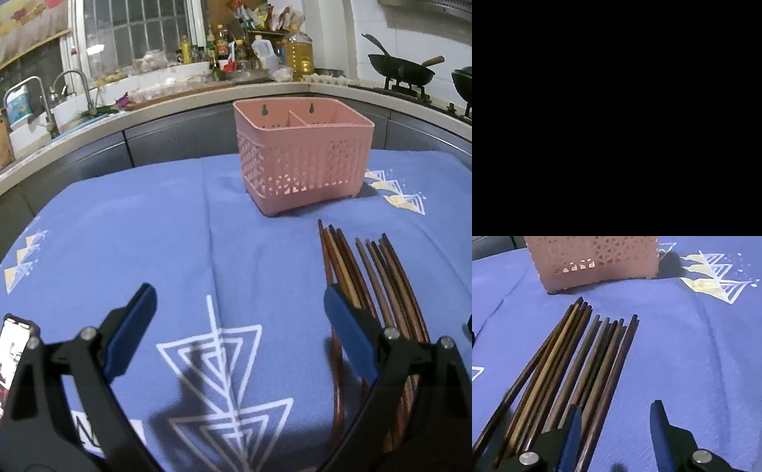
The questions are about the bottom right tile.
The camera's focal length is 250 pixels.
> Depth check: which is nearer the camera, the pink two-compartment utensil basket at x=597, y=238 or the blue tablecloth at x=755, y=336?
the blue tablecloth
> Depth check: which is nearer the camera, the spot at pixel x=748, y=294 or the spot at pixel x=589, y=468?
the spot at pixel x=589, y=468
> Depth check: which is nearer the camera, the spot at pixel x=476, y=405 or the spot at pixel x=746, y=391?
the spot at pixel x=746, y=391
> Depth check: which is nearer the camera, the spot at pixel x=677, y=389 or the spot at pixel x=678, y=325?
the spot at pixel x=677, y=389
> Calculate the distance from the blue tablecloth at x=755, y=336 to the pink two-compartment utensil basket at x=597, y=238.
approximately 7.9 in
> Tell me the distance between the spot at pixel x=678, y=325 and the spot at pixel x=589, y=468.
approximately 6.0 in
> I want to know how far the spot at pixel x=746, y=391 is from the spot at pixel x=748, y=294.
approximately 5.3 in
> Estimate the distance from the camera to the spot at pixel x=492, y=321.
approximately 11.8 in
